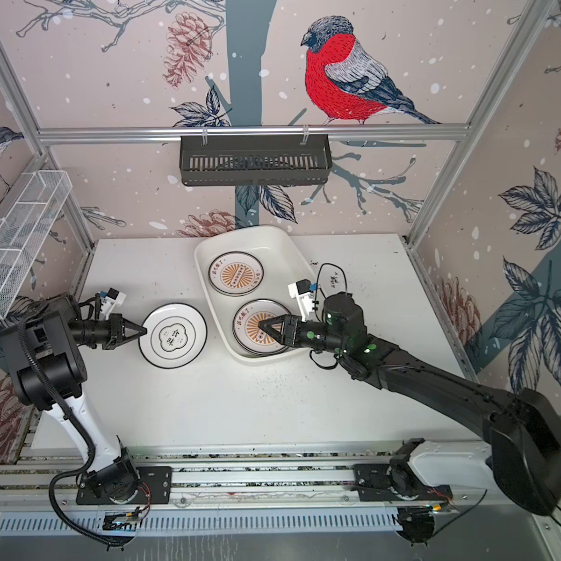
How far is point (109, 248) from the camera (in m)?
1.24
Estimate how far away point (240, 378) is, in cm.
91.1
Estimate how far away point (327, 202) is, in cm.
117.0
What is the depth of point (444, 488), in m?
0.73
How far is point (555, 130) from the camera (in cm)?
68.2
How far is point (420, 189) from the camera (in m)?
1.11
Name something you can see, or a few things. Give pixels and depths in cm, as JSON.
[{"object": "black thin cable", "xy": [473, 508], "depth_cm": 71.3}, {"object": "horizontal aluminium frame bar", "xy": [431, 133], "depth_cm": 94.1}]
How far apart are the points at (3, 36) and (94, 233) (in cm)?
62.1
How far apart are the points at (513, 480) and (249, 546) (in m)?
0.50
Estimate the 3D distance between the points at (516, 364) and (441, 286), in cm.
34.4
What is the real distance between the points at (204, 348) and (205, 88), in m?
0.67
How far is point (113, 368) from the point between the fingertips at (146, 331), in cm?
12.4
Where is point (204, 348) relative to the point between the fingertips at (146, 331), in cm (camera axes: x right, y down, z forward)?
15.7, 3.6, -4.0
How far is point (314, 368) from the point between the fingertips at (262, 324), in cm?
25.6
